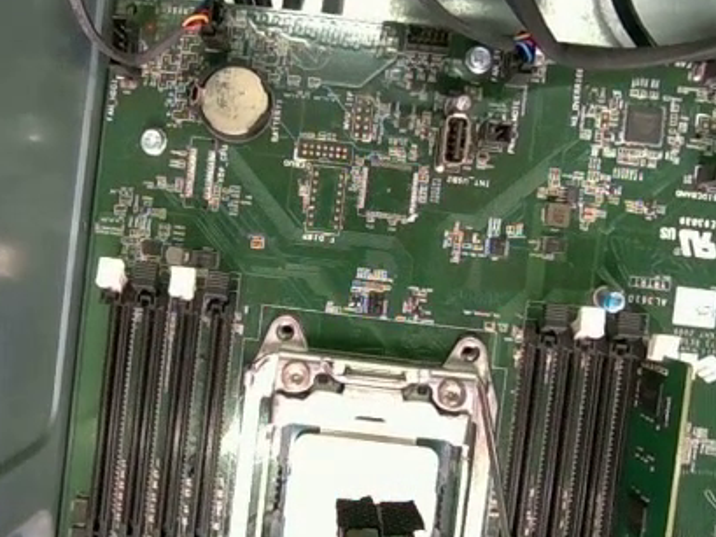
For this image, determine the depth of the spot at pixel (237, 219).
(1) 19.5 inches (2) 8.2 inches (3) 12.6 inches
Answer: (2) 8.2 inches
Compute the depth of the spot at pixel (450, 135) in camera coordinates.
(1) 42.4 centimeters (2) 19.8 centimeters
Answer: (2) 19.8 centimeters
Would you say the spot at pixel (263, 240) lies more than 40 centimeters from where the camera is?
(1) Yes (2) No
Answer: (2) No
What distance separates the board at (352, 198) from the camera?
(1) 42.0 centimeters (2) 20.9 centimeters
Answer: (2) 20.9 centimeters
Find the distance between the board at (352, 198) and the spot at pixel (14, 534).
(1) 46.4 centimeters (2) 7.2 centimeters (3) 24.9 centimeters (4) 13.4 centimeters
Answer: (4) 13.4 centimeters
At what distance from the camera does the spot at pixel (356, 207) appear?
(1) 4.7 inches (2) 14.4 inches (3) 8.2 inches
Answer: (3) 8.2 inches
